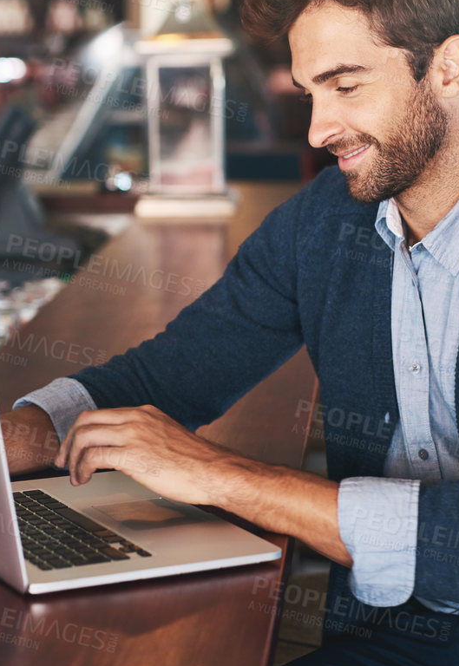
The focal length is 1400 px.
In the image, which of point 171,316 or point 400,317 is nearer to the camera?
point 400,317

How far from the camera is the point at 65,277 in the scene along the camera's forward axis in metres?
3.52

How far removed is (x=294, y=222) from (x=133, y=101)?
338 cm

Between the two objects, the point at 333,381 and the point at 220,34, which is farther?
the point at 220,34

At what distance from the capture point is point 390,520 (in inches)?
61.2

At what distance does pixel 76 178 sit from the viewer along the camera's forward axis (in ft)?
15.7

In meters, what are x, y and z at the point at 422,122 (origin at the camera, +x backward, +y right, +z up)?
(-1.85, 0.26, 0.28)

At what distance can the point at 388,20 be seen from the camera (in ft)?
5.94

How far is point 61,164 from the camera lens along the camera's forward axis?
179 inches

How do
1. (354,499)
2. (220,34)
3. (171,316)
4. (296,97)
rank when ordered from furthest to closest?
(296,97) → (220,34) → (171,316) → (354,499)

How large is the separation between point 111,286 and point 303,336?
98cm

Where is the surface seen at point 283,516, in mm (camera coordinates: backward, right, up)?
(-1593, 61, -208)

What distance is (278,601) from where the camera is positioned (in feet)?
4.69

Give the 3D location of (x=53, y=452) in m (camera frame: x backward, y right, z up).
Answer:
(-1.84, -0.23, -0.16)

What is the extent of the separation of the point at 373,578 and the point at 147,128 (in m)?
2.84

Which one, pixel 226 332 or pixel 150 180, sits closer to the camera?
pixel 226 332

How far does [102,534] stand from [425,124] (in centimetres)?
71

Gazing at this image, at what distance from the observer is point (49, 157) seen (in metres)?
5.79

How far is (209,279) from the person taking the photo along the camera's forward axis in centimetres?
309

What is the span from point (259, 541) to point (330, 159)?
6041mm

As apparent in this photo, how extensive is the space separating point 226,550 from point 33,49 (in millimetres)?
13973

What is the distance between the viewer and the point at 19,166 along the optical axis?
359 cm

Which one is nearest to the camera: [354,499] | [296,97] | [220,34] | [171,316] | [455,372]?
[354,499]
